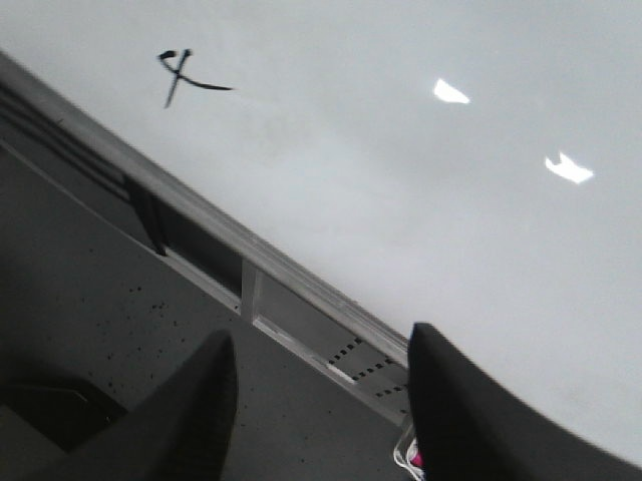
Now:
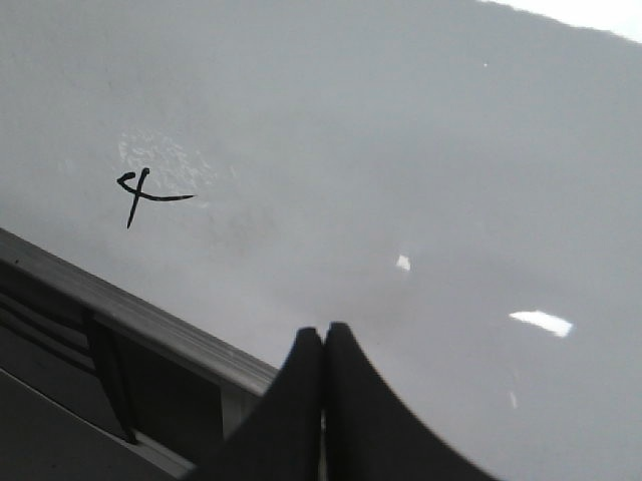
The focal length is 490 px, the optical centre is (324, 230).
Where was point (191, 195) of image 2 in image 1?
[230, 88]
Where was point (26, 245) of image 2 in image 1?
[69, 102]
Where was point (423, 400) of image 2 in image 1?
[415, 312]
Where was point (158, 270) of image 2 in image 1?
[195, 154]
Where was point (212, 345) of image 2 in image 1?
[239, 230]
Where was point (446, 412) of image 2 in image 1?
[432, 324]
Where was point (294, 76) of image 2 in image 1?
out of view
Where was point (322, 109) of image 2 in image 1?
[375, 25]
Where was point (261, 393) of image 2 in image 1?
[278, 278]
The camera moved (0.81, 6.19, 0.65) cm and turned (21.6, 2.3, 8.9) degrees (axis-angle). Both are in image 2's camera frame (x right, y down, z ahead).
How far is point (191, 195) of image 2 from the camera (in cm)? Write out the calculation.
Same point in image 1: (230, 88)
Lens distortion: small
With the camera's turn undone = (230, 88) rotated by (-21.6, -2.3, -8.9) degrees = (206, 293)
Parallax in y = 293 - 195 = 98 px
Pixels from centre = 293 - 230 = 63 px
Depth = (focal length · move down - pixels from centre · move ahead) / parallax = (490 · 6.19 - 63 · 0.65) / 98 = (3033.1 - 40.95) / 98 = 2992.15 / 98 = 30.5 cm
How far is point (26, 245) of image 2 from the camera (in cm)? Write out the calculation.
Same point in image 1: (69, 102)
Lens distortion: small
With the camera's turn undone = (69, 102) rotated by (-21.6, -2.3, -8.9) degrees = (44, 331)
Parallax in y = 331 - 245 = 86 px
Pixels from centre = 331 - 230 = 101 px
Depth = (focal length · move down - pixels from centre · move ahead) / parallax = (490 · 6.19 - 101 · 0.65) / 86 = (3033.1 - 65.65) / 86 = 2967.45 / 86 = 34.5 cm
